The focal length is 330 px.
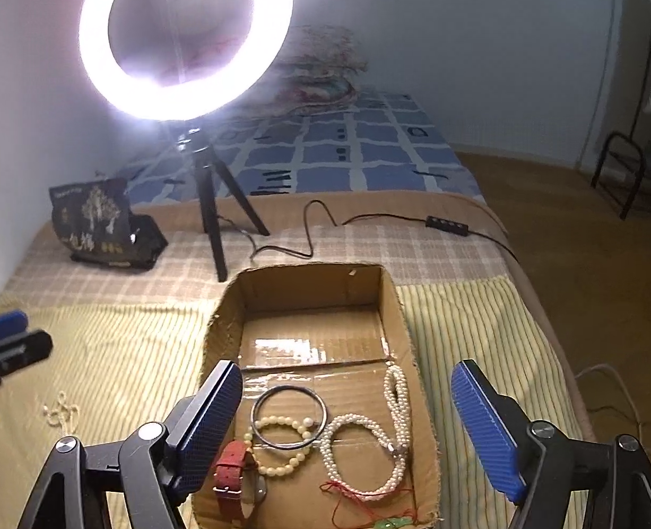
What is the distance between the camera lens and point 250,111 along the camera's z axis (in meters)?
1.04

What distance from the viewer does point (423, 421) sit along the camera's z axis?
21.9 cm

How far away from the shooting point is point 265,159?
771mm

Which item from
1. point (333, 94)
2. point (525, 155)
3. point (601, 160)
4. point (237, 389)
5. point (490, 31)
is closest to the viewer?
point (237, 389)

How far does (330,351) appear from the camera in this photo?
327mm

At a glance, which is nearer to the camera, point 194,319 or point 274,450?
point 274,450

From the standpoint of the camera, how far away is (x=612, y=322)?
0.70m

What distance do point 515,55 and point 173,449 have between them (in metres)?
1.83

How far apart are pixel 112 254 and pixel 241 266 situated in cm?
22.0

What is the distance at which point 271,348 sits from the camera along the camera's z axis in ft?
1.09

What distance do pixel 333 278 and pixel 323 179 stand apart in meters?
0.37

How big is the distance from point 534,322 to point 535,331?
15mm

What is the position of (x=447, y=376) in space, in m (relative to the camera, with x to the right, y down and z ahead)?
(0.121, 0.111, 0.296)

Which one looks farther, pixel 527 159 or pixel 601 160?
pixel 527 159

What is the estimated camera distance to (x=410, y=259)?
0.44 meters

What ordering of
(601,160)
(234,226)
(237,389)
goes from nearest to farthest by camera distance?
(237,389) < (234,226) < (601,160)

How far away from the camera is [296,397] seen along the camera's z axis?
29.3 cm

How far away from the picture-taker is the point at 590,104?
1.23m

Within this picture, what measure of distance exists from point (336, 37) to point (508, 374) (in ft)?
3.42

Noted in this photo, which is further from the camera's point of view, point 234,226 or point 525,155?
point 525,155

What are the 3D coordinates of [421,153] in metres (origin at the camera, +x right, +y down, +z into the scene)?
(0.240, -0.285, 0.777)

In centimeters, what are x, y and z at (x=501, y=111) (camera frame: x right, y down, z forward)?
(90.5, -81.4, 139.7)

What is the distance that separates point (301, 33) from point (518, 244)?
1.03 meters
